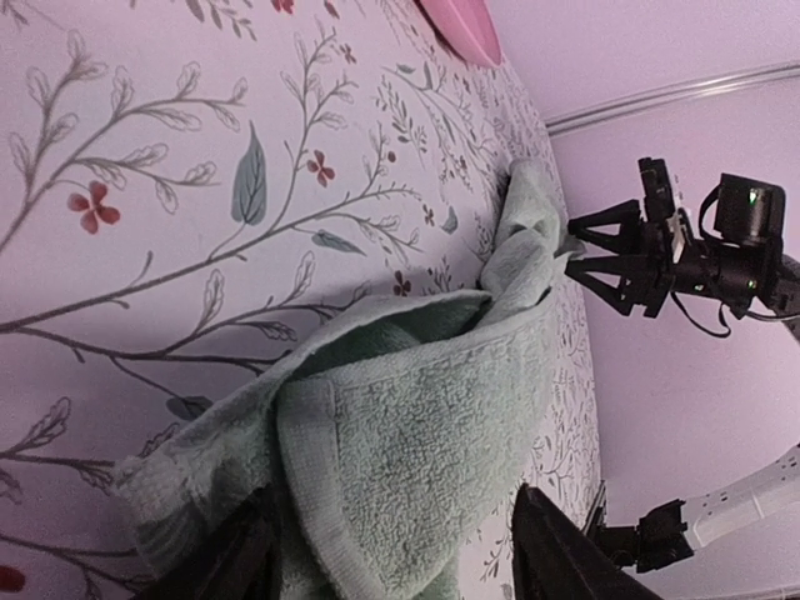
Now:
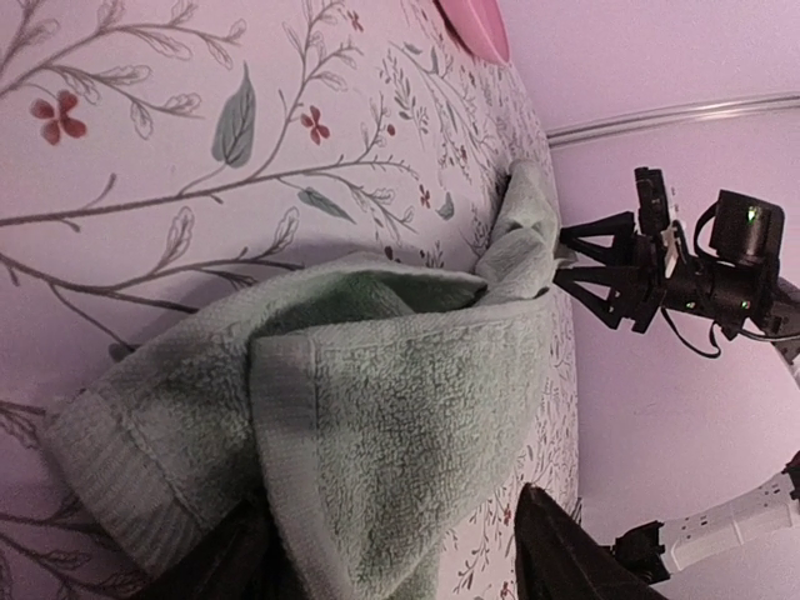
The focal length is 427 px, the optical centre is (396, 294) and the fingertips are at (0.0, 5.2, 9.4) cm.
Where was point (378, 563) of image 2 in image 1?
[414, 570]
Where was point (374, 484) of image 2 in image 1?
[405, 501]
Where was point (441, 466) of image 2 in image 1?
[461, 478]
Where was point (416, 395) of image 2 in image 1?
[434, 417]
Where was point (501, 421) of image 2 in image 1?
[510, 429]
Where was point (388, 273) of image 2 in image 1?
[395, 313]
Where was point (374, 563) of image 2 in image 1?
[410, 570]
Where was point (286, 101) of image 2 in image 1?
[292, 151]
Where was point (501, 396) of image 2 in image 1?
[508, 407]
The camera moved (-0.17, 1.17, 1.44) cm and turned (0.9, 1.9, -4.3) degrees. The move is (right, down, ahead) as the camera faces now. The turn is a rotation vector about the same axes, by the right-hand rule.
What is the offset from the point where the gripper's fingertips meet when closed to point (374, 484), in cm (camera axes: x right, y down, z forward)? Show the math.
In image 1: (405, 501)
Lens distortion: too large to triangulate
Depth by eye ≈ 9.4 cm
Right of the camera ≈ -0.5 cm
Down from the camera ≈ 4.5 cm
Offset = (right, down, depth) - fingertips = (-0.5, 4.5, 9.4) - (0.0, 5.2, 9.4) = (-0.5, -0.7, 0.0) cm
Is that point where the fingertips would close? yes
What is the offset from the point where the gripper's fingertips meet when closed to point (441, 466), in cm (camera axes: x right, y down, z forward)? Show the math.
In image 1: (461, 478)
Lens distortion: too large to triangulate
Depth by eye ≈ 10.9 cm
Right of the camera ≈ 1.2 cm
Down from the camera ≈ 4.7 cm
Offset = (right, down, depth) - fingertips = (1.2, 4.7, 10.9) - (0.0, 5.2, 9.4) = (1.2, -0.5, 1.5) cm
Is that point where the fingertips would close? no
